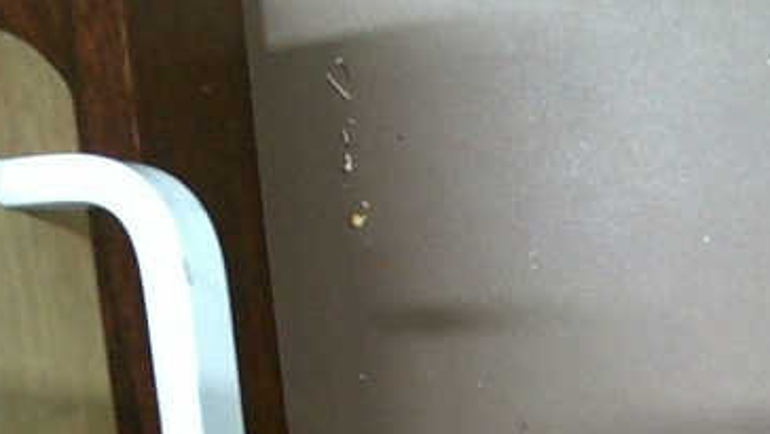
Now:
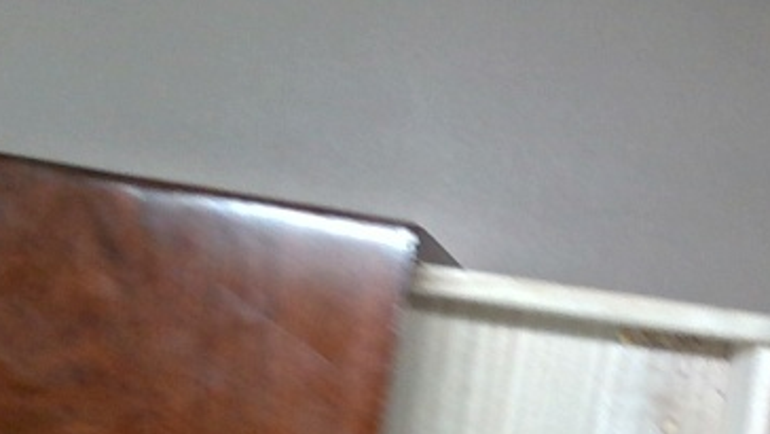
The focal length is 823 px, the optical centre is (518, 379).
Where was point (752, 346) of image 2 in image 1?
out of view
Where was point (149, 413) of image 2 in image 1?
out of view
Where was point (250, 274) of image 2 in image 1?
out of view
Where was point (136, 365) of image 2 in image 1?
out of view
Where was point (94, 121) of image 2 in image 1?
out of view
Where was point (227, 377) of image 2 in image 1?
out of view
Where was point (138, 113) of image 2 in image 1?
out of view
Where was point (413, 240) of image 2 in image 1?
out of view
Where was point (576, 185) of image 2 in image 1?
out of view
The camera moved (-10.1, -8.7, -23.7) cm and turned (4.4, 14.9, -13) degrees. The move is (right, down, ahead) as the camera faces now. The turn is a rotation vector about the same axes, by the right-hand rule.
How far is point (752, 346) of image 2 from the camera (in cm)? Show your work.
In image 1: out of view, so can't triangulate
Estimated depth ≈ 34.7 cm
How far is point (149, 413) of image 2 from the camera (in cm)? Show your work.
In image 1: out of view, so can't triangulate
Estimated depth ≈ 28.7 cm
